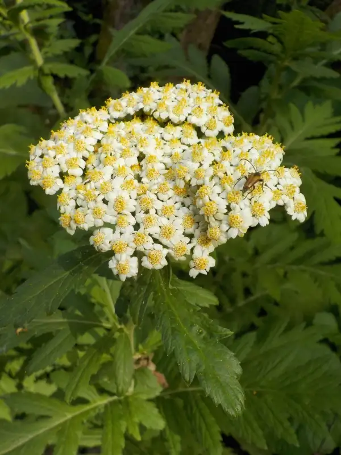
physical length of the clustered florets: 8.3 centimeters.
distance camera to the green leaf seen at <196, 346>: 16.8 centimeters.
